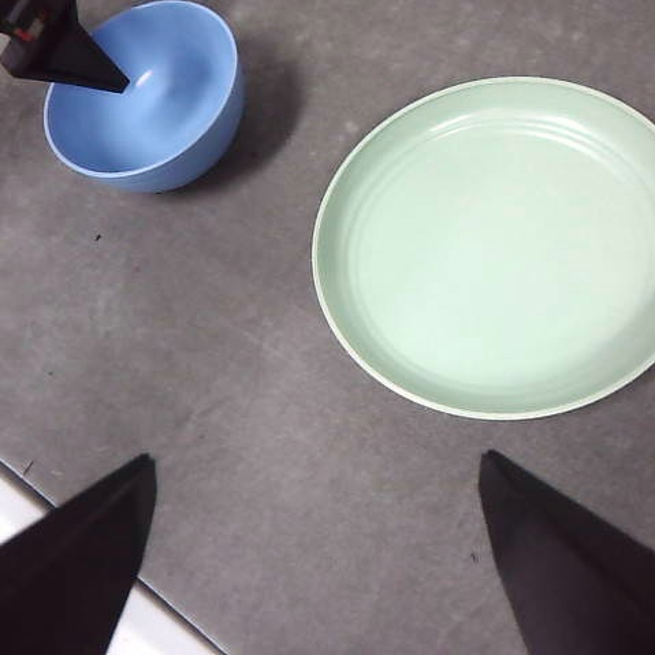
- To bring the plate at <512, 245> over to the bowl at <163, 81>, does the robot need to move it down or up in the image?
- up
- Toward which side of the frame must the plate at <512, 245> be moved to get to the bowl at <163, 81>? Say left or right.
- left
